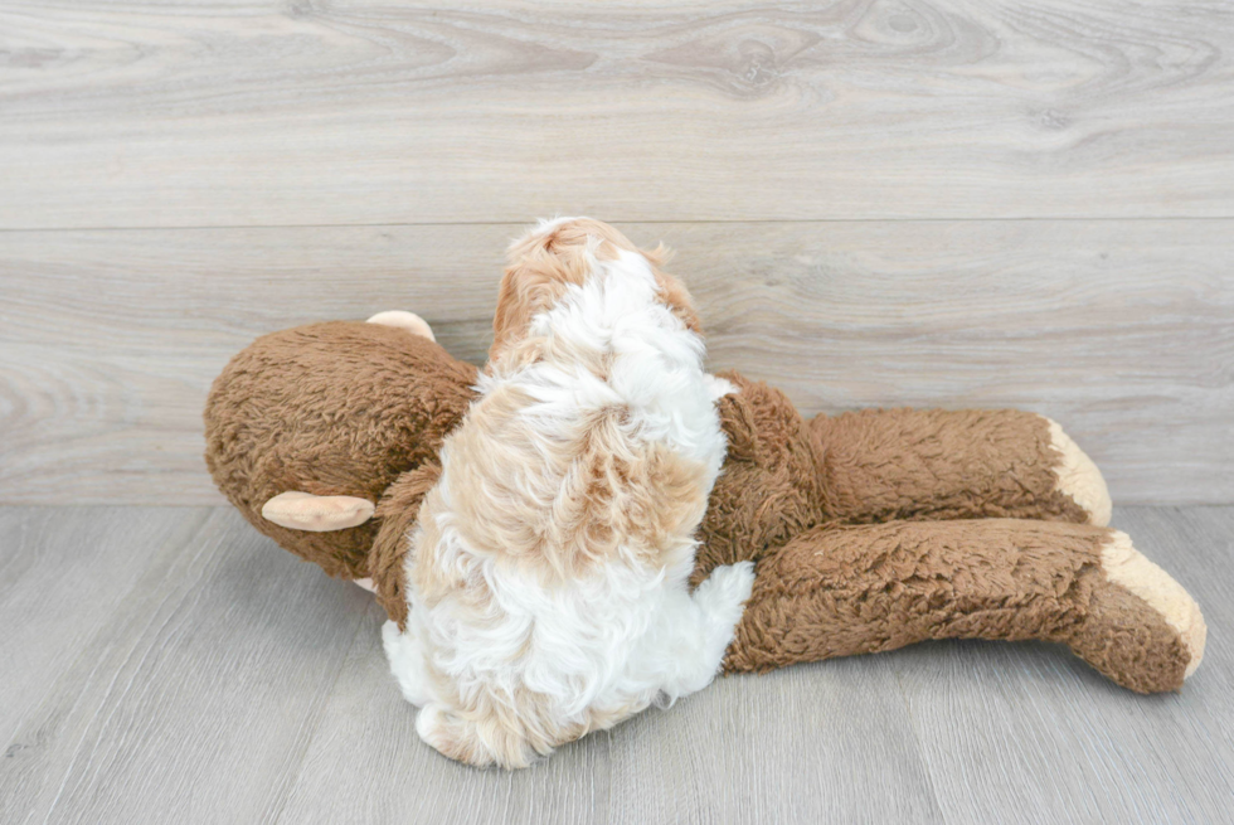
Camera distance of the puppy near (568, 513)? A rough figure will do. About 56 cm.
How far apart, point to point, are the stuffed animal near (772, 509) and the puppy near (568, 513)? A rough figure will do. About 15 cm.
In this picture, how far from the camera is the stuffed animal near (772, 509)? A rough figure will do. About 65 cm.
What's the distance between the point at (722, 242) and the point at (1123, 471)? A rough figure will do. About 33 cm.
